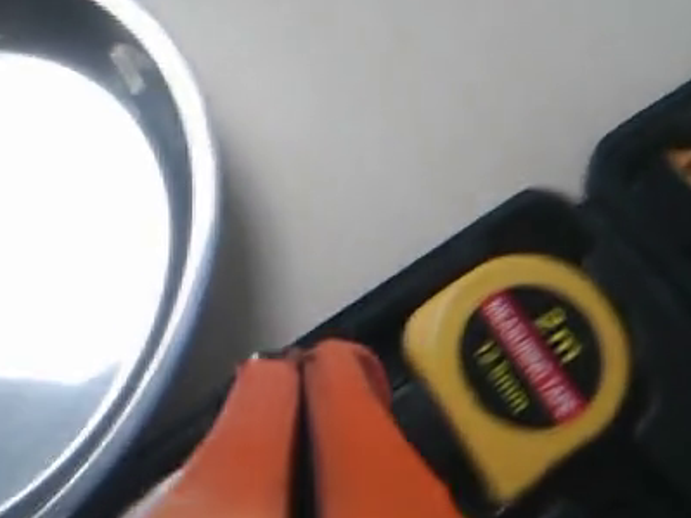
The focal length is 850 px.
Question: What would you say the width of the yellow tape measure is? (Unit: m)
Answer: 0.058

